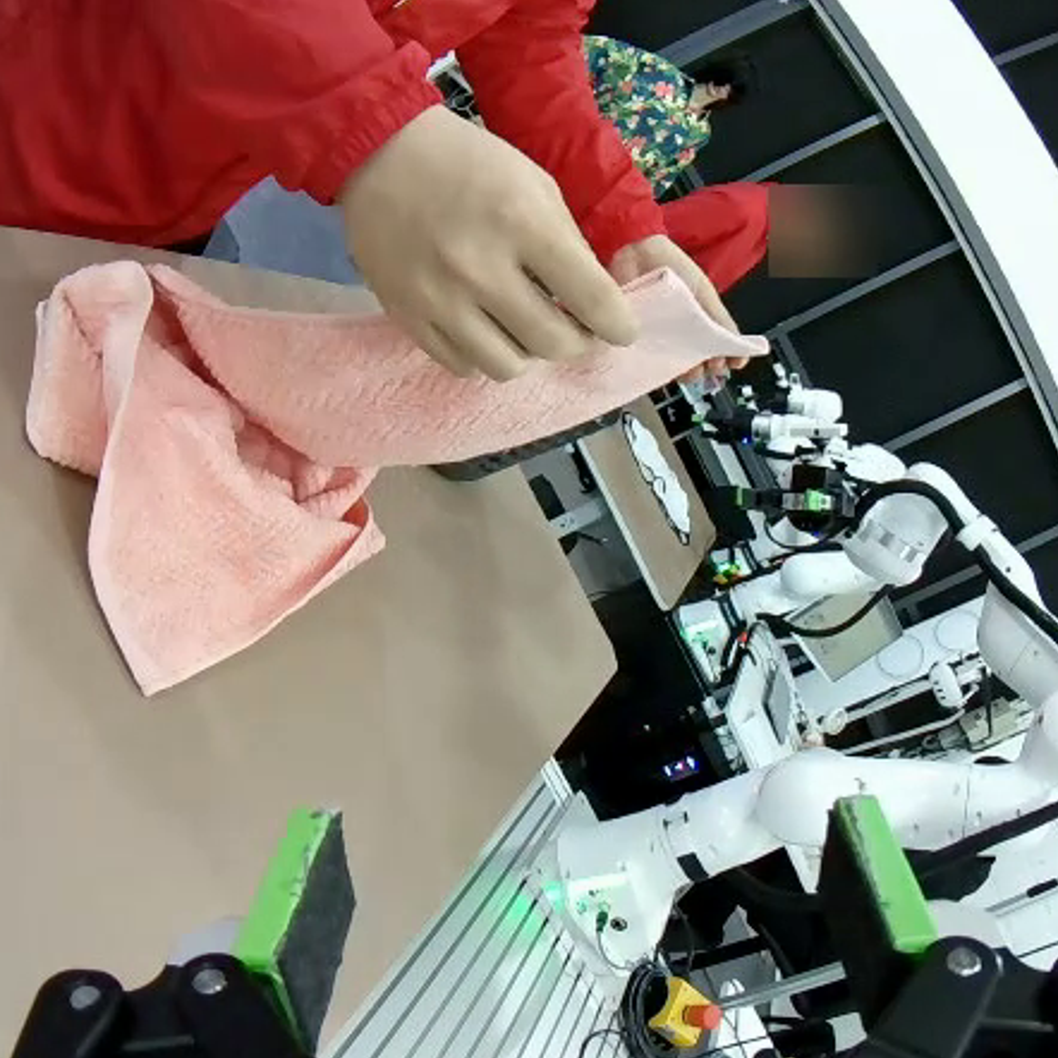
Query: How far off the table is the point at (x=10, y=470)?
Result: 0 mm.
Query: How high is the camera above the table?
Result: 396 mm.
